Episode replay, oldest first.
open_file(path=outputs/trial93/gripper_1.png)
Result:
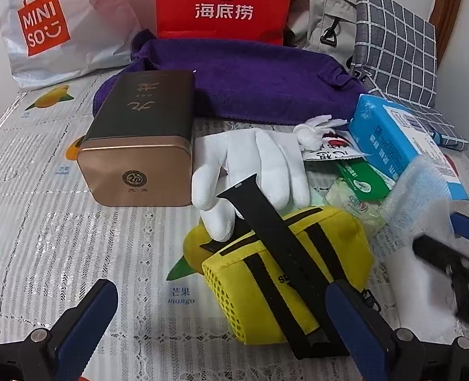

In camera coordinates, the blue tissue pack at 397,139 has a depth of 20.9cm.
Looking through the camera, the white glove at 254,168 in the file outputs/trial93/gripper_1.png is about 18.5cm away.
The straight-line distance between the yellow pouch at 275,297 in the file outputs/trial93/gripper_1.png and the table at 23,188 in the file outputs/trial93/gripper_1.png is 25.0cm.
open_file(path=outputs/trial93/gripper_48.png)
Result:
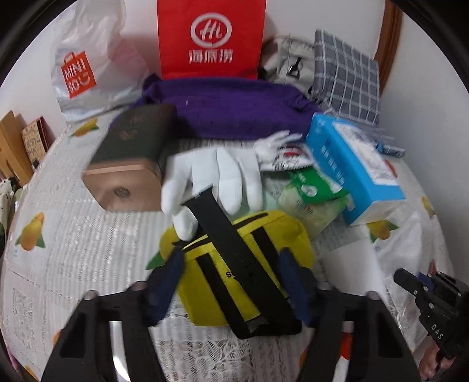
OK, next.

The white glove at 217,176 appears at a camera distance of 16.6cm.
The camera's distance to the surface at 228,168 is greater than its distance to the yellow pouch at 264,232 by 3.3cm.
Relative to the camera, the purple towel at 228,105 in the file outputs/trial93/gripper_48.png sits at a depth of 31.1cm.
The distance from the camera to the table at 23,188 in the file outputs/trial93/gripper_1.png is 18.4cm.
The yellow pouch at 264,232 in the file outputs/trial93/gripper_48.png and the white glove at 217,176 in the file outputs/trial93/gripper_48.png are 6.8cm apart.
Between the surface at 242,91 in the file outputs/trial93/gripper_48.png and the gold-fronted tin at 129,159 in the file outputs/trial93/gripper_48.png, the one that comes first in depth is the gold-fronted tin at 129,159 in the file outputs/trial93/gripper_48.png.
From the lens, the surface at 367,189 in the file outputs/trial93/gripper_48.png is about 14.4cm away.
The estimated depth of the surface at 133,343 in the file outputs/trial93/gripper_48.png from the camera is 4.1cm.
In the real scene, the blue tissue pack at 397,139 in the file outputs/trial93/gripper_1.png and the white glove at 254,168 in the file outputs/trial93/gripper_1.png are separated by 15.5cm, point to point.
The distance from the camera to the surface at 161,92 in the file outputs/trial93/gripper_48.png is 32.0cm.
